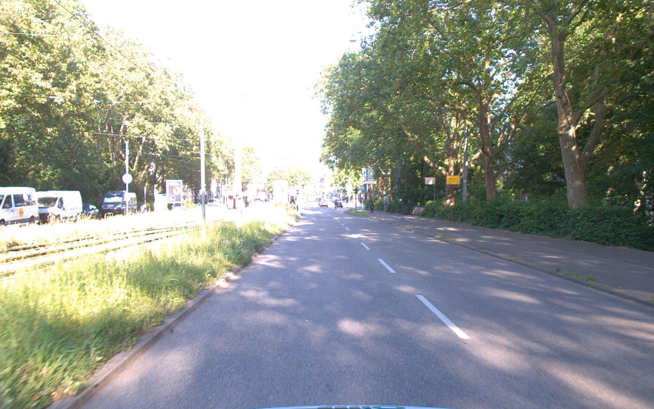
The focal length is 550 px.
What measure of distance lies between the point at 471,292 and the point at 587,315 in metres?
2.09

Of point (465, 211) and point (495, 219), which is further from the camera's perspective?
point (465, 211)

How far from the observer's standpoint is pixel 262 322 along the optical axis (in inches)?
268

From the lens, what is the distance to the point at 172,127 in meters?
65.0

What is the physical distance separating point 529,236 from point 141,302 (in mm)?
19236

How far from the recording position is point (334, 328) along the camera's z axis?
682 cm

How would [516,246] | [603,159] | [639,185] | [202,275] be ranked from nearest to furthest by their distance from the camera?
1. [202,275]
2. [516,246]
3. [639,185]
4. [603,159]

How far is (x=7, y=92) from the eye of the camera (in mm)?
27901

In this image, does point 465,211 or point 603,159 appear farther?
point 465,211

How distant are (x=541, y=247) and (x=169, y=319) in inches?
554

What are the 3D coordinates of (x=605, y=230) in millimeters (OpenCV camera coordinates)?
(9238, 958, 18577)

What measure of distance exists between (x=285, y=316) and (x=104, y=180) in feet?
218

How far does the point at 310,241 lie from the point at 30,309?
16.4 metres

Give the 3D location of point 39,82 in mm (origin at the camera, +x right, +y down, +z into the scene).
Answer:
(-14967, -5755, 28077)

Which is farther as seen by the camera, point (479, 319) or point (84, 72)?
point (84, 72)

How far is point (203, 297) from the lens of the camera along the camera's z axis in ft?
27.1

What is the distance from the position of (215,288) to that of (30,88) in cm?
2494

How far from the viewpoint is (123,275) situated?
20.4 feet

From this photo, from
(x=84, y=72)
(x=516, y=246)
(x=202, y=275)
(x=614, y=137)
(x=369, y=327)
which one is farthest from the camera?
(x=84, y=72)

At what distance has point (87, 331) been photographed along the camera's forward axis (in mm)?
5141

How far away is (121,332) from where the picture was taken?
5.47m

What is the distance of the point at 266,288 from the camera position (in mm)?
9589

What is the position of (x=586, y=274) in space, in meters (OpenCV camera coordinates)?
(5.31, 1.46, 11.50)
